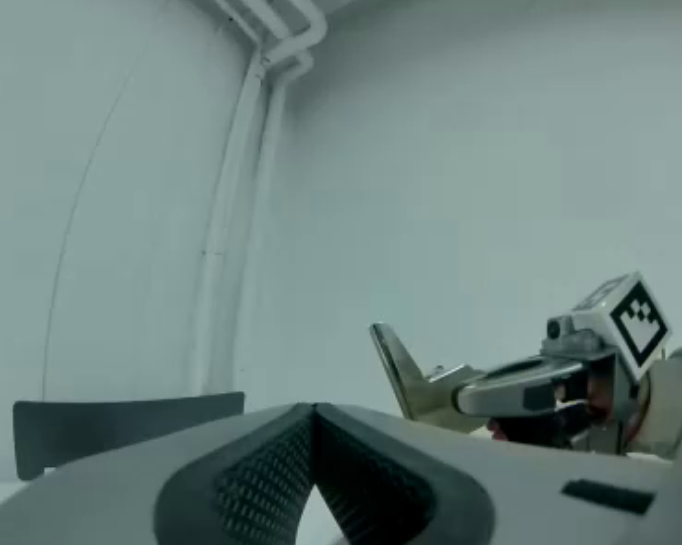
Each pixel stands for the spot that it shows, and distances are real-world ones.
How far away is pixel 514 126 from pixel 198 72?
147.3cm

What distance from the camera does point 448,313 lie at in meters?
1.054

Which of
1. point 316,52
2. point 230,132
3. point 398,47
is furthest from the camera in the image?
point 316,52

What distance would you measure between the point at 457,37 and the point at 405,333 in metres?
1.758

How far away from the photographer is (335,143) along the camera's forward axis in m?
1.472

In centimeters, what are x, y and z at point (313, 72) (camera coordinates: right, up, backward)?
(-17.0, 141.6, -172.7)

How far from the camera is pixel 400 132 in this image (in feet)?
4.383

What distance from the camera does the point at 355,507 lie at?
75mm

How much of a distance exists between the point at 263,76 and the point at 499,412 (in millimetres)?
1671

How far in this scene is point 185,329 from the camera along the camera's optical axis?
0.974 m

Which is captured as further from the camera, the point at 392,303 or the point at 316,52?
the point at 316,52

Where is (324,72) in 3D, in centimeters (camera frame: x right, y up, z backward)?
(-9.0, 137.8, -168.8)

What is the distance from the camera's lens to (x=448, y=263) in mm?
1101

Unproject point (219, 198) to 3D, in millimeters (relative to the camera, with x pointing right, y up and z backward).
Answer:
(-504, 312, -1074)

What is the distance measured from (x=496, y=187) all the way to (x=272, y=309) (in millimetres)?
1168

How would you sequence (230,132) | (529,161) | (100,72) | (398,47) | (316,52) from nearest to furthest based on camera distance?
1. (100,72)
2. (529,161)
3. (230,132)
4. (398,47)
5. (316,52)

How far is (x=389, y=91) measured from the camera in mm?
1435

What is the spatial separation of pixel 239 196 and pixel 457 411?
124.9 cm

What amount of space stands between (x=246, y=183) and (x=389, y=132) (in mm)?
772

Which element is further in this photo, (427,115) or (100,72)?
(427,115)

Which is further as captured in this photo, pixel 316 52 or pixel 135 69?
pixel 316 52

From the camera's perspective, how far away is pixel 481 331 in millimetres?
992

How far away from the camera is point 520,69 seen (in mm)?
1171
